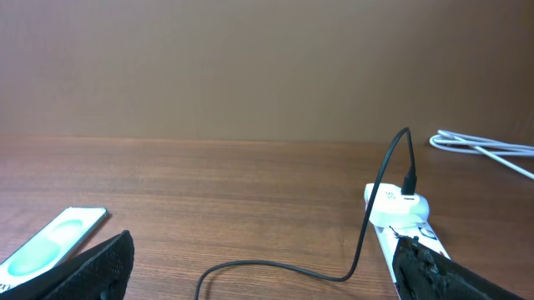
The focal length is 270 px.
Relative to the TCP, is the phone at x=48, y=248 off to the right? Return a boolean. Answer: false
which way in the cam pic up or down so the jaws face the phone at x=48, y=248 Answer: down
What advance is still needed to bring the fingertips level with the phone at x=48, y=248 in cm? A rough figure will do. Just the number. Answer: 18
